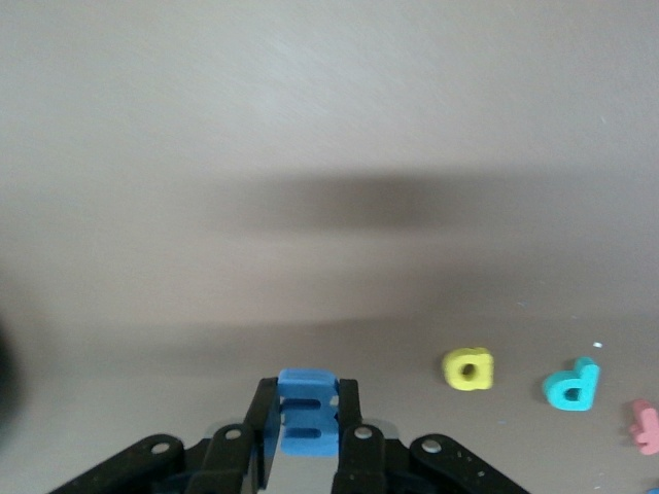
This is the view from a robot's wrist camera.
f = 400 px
Distance of pixel x=84, y=134 relative to pixel x=271, y=68?
[1] 9.2 in
[2] 6.2 in
[3] 4.1 in
3
Could you estimate how far pixel x=272, y=424 is from the camera?
[1] 5.7 in
[2] 3.0 in
1
Find the depth of pixel x=324, y=211.
[1] 8.4 in
[2] 5.0 in
1
Pixel x=250, y=177 is how far from pixel x=272, y=424?
[1] 2.5 in
[2] 4.8 in
2
Is pixel x=560, y=437 in front of pixel x=460, y=75, as seen from the camera?
[1] No
[2] Yes
1
What depth would a depth sensor at the camera report for pixel x=250, y=177?
[1] 8.2 in
[2] 39.2 in
[3] 85.5 in
[4] 18.0 in
1
For this image, determine the depth of pixel x=84, y=134.
[1] 8.2 in
[2] 15.2 in
[3] 28.1 in
[4] 52.2 in
1
What's the as-the-crow-flies distance from pixel x=324, y=211 to pixel x=560, y=437?
[1] 8.0 in
[2] 13.4 in
1
